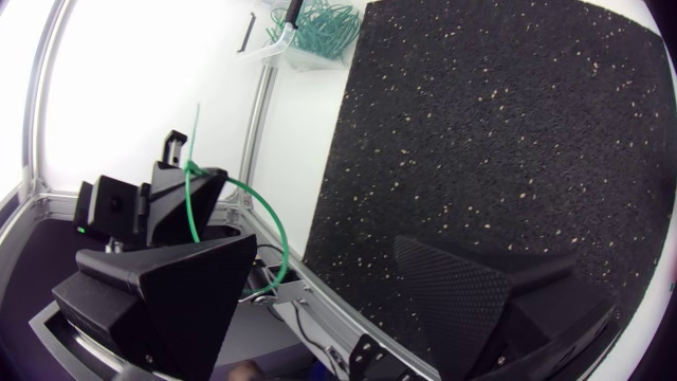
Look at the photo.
<question>For this image, is point (177,202) less than 7.7cm away from the camera? True or false?</question>
<answer>False.</answer>
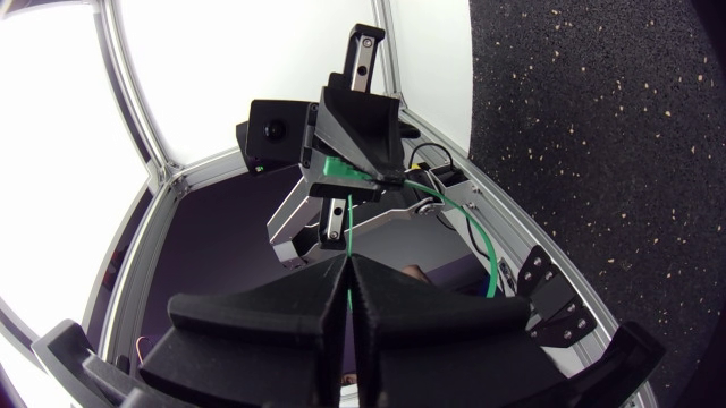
<question>For this image, is point (372,270) less than 10cm away from the camera? True or false?</question>
<answer>True.</answer>
